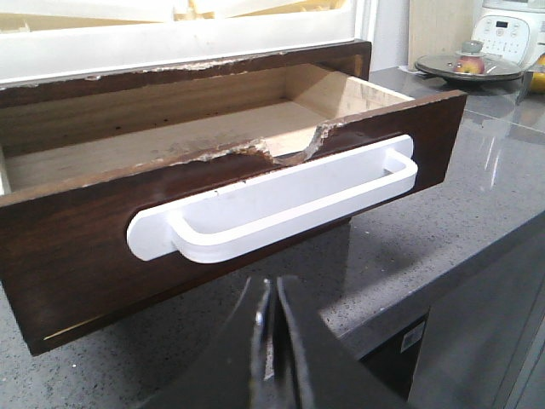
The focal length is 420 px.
Measure the long white round-cornered handle @ x=281, y=199 to the white cooker @ x=510, y=31, straight line. Reply in plain English. It comes to 125.5 centimetres.
Distance of the white cooker @ x=510, y=31 from the lens? Reply in plain English. It's 120.8 centimetres away.
I'd like the distance from the camera to the long white round-cornered handle @ x=281, y=199. Reply in plain English. I'd say 25.0 centimetres.
How far away does the drawer @ x=256, y=154 sit from the point where this was shot? Reply in plain English. I'd say 23.5 centimetres.
I'd like the real length of the long white round-cornered handle @ x=281, y=199, please. Reply in plain English. That's around 18.0 centimetres.
